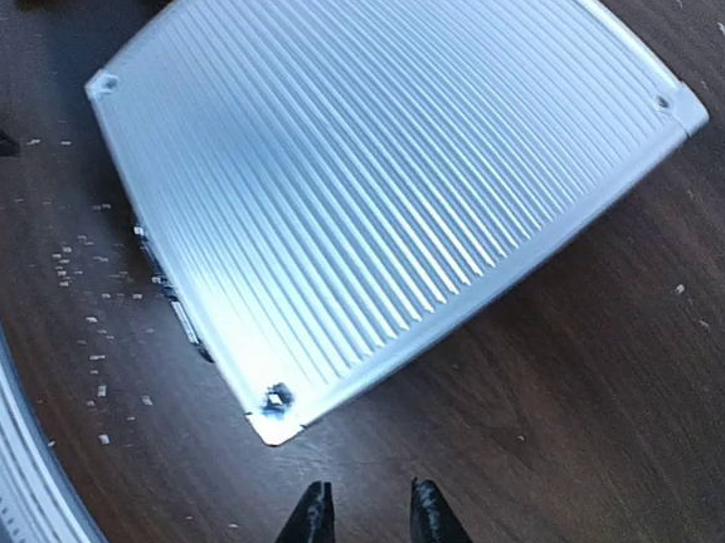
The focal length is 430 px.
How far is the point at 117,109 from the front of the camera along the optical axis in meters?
0.17

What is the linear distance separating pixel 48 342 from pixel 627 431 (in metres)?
0.37

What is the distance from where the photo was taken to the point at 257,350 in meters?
0.14

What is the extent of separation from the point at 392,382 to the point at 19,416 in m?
0.30

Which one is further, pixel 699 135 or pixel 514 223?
pixel 699 135

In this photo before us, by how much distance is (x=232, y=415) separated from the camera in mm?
213

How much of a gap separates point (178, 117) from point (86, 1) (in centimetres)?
28.8

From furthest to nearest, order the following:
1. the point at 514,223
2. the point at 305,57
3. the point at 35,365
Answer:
1. the point at 35,365
2. the point at 305,57
3. the point at 514,223

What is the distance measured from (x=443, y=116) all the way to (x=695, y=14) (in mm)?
210

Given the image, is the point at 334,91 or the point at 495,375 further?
the point at 495,375

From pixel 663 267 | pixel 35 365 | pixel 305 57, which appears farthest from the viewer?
pixel 35 365

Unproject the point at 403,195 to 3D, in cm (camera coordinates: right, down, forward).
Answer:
(1.3, -2.5, 13.9)

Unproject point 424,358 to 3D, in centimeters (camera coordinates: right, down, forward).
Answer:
(2.9, 4.1, 19.5)

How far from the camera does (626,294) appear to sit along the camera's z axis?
176 mm

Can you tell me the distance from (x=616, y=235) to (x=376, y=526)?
0.19 meters

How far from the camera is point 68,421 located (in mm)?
240

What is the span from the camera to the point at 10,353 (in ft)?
0.86

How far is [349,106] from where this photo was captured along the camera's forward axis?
14.6 centimetres

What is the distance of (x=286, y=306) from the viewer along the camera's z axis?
14.4cm

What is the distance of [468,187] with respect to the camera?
0.14 metres

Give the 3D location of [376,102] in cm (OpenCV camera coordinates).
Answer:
(0.5, -6.0, 14.4)

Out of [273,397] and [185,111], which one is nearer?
[273,397]
